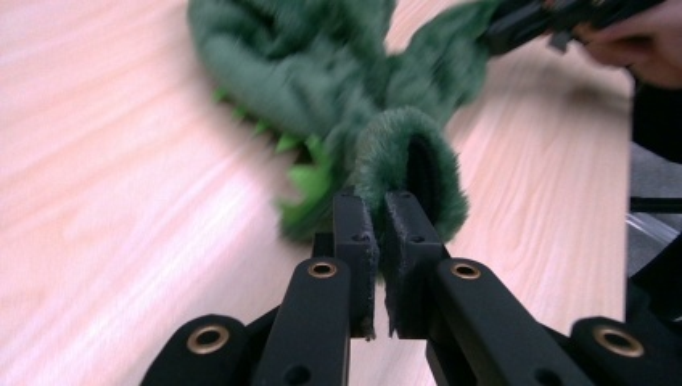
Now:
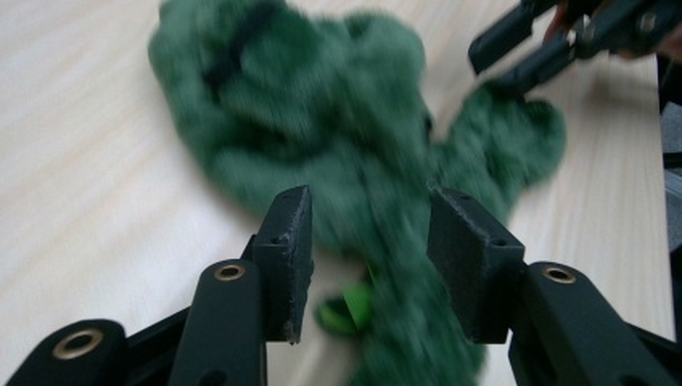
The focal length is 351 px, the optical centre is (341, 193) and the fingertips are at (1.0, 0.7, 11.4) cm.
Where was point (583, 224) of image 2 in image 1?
[550, 205]
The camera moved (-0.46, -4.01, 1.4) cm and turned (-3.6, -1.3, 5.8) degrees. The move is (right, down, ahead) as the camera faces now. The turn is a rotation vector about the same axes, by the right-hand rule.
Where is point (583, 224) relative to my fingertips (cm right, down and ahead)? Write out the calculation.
In image 1: (550, 205)
Lens distortion: small
With the camera's turn undone = (550, 205) rotated by (3.6, 1.3, -5.8) degrees = (560, 161)
Parallax in y = 161 - 224 = -63 px
Pixels from centre = 161 - 193 = -32 px
Depth = (focal length · move down - pixels from centre · move ahead) / parallax = (351 · (-4.01) - (-32) · 1.4) / (-63) = (-1407.51 - (-44.8)) / (-63) = -1362.71 / (-63) = 21.6 cm
Right of the camera = (x - centre x) · depth / focal length = (583 - 341) · 21.6 / 351 = 14.9 cm
Down from the camera = (y - centre y) · depth / focal length = (224 - 193) · 21.6 / 351 = 1.9 cm
From the fingertips = (right, down, depth) - fingertips = (14.9, 1.9, 21.6) - (1.0, 0.7, 11.4) = (13.9, 1.2, 10.2) cm
If I closed now, would that point be between the fingertips? no
